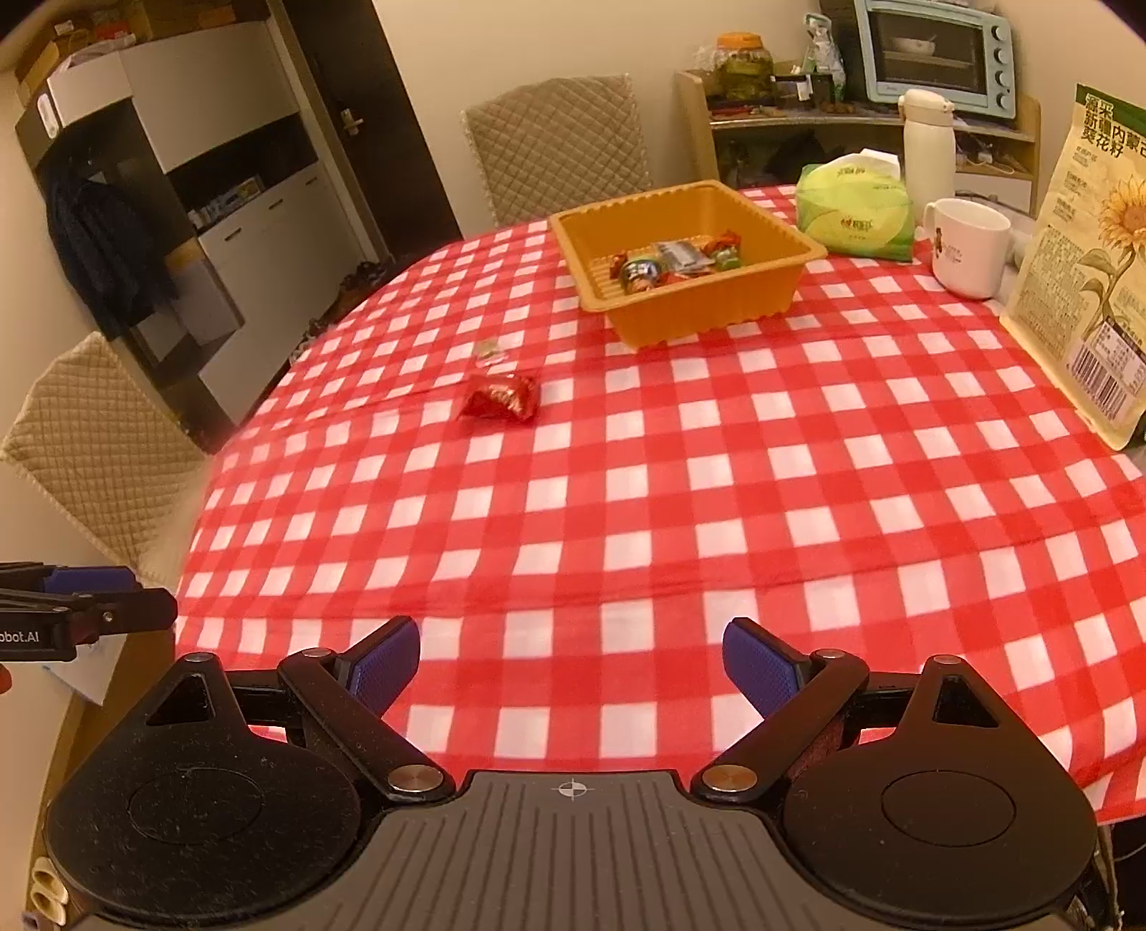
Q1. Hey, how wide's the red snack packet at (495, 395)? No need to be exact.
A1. About 4 centimetres, judging by the image.

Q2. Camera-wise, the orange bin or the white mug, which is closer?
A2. The white mug is the nearer one.

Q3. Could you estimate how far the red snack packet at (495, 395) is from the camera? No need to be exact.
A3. About 42 centimetres from the camera.

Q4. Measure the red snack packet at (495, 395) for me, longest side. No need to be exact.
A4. 6 centimetres.

